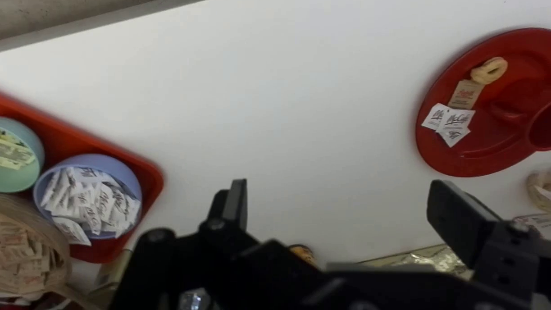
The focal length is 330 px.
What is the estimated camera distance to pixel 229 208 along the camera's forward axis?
0.127 m

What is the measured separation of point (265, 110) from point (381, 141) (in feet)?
0.688

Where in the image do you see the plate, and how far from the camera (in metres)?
[440, 160], 0.590 metres

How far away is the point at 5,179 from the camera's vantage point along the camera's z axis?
49.6cm

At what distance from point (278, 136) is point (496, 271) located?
1.532ft

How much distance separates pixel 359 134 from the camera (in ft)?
1.837

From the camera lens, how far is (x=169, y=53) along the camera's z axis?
0.460 meters

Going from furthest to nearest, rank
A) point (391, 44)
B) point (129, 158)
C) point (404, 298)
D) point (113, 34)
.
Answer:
point (129, 158) → point (391, 44) → point (113, 34) → point (404, 298)

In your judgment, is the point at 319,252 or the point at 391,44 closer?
the point at 391,44

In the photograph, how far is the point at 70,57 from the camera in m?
0.452

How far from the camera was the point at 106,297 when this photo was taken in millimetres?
633

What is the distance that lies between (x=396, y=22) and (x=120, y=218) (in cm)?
50.4

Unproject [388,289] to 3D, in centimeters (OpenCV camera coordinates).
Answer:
(3.0, 3.6, 8.9)

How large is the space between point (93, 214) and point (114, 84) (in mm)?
200

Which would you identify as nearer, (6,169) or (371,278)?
(371,278)

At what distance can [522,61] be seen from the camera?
20.08 inches

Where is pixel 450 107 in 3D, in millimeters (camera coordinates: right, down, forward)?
(283, -76, 537)

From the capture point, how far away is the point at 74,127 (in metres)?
0.508
